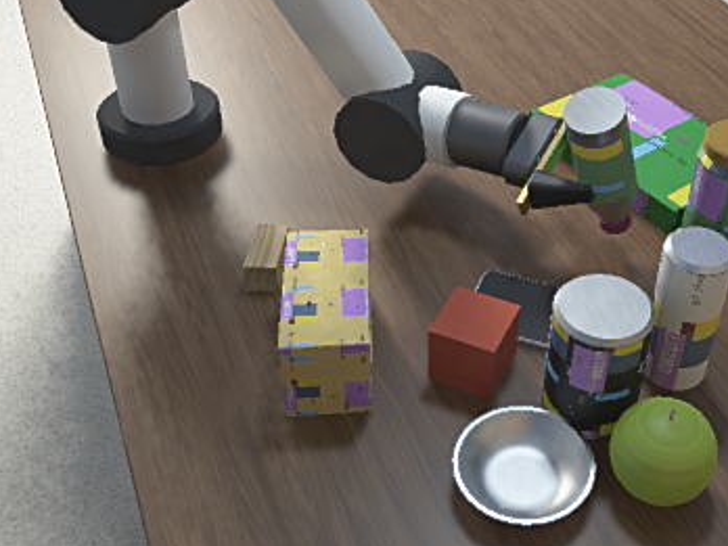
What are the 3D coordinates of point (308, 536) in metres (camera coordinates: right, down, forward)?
(-0.035, 0.179, 0.685)

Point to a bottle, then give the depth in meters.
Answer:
[603,153], 0.764 meters

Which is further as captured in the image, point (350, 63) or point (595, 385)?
point (350, 63)

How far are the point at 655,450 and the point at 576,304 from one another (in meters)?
0.115

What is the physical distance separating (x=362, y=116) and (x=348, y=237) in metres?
0.146

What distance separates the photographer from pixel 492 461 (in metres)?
0.716

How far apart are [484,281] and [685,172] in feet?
0.804

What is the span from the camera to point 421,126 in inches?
34.60

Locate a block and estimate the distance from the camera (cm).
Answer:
(473, 342), 73.5 cm

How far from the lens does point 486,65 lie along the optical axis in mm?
1140

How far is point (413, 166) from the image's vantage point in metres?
0.899

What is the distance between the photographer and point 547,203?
82.5cm

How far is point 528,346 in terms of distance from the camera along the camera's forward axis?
0.801 m

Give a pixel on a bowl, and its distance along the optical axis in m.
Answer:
(524, 465), 0.711 m

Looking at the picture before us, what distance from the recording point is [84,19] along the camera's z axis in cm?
92.5

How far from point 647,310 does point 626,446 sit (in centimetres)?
9.6

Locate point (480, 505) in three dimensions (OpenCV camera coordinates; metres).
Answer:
(0.080, 0.158, 0.665)

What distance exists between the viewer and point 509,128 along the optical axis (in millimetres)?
840
